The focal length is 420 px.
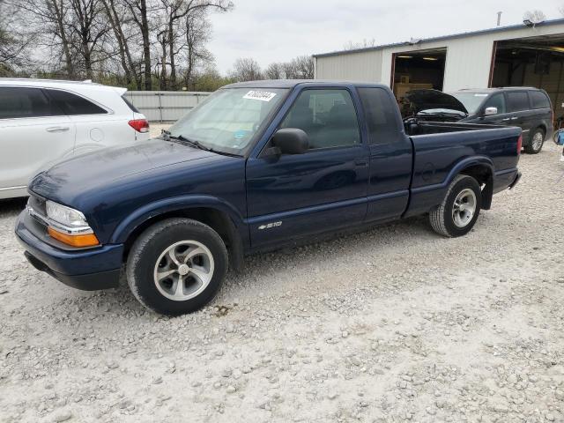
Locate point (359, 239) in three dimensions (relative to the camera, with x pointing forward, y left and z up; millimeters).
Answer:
(4992, -929, -331)

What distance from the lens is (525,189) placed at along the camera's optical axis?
7.59m

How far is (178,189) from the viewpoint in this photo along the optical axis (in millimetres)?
3082

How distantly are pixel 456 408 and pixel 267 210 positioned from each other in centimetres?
195

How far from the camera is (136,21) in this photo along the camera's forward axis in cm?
3123

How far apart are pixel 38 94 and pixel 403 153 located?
15.9 ft

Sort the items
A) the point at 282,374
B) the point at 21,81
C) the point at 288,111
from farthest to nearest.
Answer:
the point at 21,81 > the point at 288,111 > the point at 282,374

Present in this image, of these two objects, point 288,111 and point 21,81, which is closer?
point 288,111

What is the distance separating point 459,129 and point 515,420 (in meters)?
3.95

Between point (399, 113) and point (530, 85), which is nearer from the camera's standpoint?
point (399, 113)

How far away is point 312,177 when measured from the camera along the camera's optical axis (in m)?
3.68

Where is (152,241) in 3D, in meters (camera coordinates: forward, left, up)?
(3.01, 0.93, -0.22)

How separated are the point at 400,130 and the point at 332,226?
1229 mm

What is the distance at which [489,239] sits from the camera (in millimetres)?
5031

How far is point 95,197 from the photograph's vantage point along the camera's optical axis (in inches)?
112

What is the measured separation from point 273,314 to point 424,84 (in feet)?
83.8

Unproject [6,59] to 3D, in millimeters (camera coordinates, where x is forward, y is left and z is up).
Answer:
(23594, 15501, 8557)

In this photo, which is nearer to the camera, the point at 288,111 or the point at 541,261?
the point at 288,111

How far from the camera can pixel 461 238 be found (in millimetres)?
5051

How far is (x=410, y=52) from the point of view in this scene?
800 inches

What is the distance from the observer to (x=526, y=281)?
13.0 feet

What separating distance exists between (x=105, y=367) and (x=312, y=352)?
54.4 inches

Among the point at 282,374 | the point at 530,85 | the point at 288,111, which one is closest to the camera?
the point at 282,374
